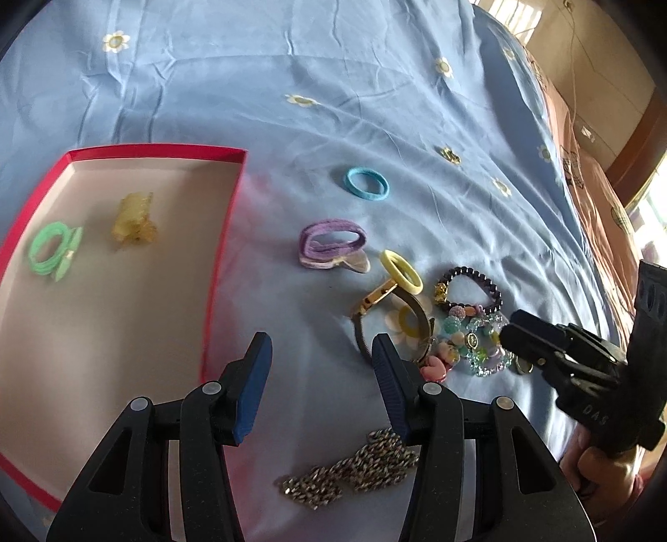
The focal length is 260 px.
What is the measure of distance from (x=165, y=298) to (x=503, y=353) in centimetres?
25.4

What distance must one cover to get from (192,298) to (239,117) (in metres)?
0.21

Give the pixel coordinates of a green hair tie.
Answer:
[52,249]

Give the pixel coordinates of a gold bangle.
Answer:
(389,316)

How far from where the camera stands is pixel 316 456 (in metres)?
0.11

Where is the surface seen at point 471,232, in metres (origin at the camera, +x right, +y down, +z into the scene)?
(0.155, -0.045, 0.232)

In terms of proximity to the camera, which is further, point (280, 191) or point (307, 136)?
point (307, 136)

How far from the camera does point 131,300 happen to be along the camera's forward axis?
5.17 inches

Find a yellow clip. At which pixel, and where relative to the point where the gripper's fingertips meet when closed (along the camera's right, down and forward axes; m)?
[133, 219], offset (-0.123, -0.071, 0.002)

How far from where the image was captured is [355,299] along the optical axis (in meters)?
0.17

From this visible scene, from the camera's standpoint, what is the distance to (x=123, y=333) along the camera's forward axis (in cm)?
11.9

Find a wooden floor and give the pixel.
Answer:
[604, 54]

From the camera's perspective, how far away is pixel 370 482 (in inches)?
4.21

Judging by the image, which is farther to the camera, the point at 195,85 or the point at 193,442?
the point at 195,85

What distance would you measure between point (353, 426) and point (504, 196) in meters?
0.38

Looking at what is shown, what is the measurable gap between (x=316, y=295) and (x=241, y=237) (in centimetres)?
6.8

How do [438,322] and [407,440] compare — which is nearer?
[407,440]

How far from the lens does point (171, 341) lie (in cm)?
12.7

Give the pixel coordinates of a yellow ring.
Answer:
[401,271]

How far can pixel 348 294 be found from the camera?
17.2cm

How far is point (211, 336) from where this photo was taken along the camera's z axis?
0.448ft

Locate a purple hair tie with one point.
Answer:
(331, 244)

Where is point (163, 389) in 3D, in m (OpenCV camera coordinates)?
(-0.087, 0.063, 0.112)
